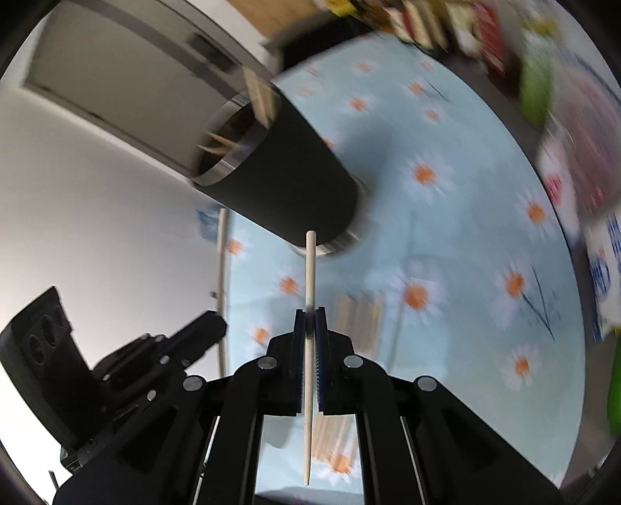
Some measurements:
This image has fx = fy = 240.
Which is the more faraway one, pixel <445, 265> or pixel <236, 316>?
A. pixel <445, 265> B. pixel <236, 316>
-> B
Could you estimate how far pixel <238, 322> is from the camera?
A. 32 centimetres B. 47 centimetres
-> A
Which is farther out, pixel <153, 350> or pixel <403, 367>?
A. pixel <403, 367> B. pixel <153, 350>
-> A
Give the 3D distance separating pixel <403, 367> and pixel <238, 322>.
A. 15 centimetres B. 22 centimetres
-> B
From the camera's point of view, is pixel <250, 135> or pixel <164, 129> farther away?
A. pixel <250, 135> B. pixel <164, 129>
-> B
